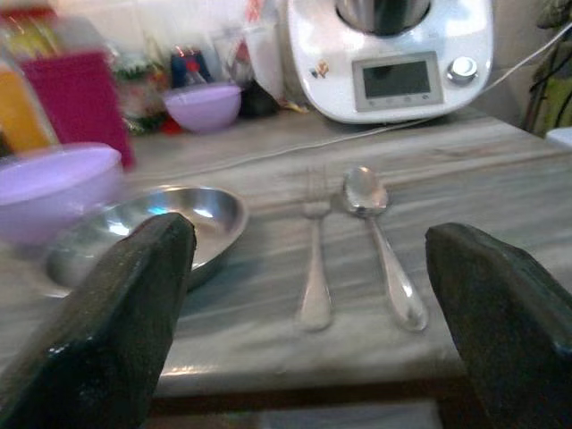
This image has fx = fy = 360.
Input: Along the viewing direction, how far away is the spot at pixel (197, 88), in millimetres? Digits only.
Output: 716
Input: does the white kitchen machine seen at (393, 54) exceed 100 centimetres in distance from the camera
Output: No.
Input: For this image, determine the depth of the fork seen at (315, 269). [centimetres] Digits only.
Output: 26.3
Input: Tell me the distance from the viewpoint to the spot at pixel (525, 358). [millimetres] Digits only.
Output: 63
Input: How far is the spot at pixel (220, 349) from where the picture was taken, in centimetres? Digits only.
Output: 21.2
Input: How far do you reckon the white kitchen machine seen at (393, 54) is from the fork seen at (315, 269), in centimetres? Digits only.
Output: 40.8
